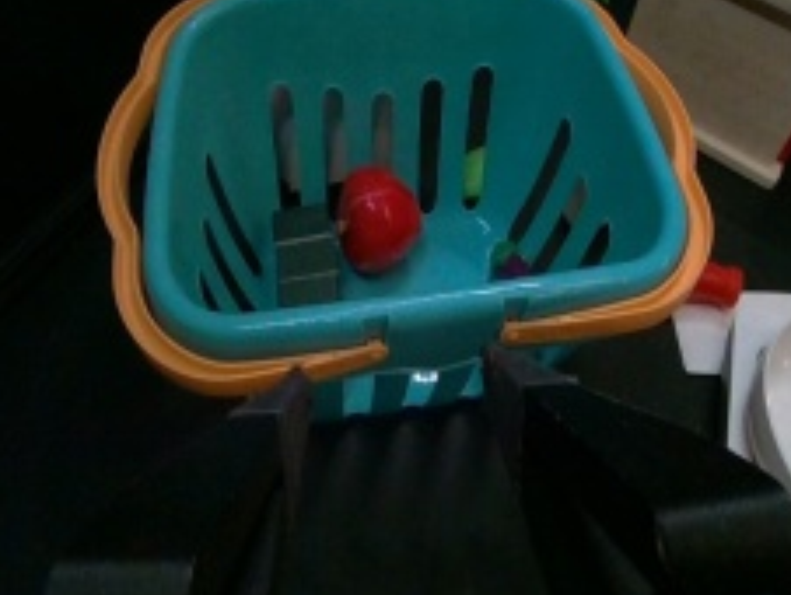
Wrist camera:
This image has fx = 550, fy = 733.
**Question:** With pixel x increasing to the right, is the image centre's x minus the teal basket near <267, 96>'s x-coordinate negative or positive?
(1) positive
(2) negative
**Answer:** (1) positive

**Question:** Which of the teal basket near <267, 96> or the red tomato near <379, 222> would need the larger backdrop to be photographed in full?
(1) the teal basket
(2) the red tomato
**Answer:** (1) the teal basket

